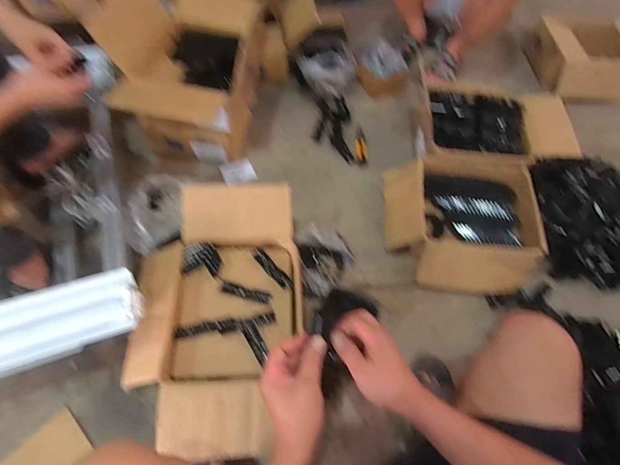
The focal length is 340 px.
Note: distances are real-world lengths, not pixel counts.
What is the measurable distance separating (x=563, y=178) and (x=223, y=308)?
1037 millimetres

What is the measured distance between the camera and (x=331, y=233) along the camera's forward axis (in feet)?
3.08

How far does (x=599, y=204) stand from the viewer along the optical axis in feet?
3.20

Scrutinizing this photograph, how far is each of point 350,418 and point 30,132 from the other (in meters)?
1.17

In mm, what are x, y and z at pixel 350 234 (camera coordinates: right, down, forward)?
(118, 4, 991)

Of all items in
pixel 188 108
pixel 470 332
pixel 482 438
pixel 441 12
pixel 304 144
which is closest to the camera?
pixel 482 438

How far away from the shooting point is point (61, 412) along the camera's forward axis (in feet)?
2.51

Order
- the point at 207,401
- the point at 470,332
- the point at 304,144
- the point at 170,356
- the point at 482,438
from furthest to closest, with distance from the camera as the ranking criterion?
the point at 304,144, the point at 470,332, the point at 170,356, the point at 207,401, the point at 482,438

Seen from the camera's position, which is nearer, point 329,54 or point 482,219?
point 482,219

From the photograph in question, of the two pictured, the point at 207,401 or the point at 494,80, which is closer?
the point at 207,401

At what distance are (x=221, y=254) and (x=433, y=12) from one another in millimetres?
1291

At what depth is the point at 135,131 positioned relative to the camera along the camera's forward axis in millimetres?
1115

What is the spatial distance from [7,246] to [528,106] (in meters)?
1.49

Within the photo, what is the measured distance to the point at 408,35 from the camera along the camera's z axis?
1358mm

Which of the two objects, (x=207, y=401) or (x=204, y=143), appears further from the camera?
(x=204, y=143)

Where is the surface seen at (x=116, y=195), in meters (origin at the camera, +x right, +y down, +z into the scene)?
(-0.496, -0.096, 0.890)

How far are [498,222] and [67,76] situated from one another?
108.9 cm

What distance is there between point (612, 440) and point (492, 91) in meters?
1.02

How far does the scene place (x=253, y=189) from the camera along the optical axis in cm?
84.0

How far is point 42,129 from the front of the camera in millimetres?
1020

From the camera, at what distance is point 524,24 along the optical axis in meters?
1.50

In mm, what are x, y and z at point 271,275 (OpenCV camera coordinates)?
(-94, 105, 853)

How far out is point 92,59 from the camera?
101.0cm
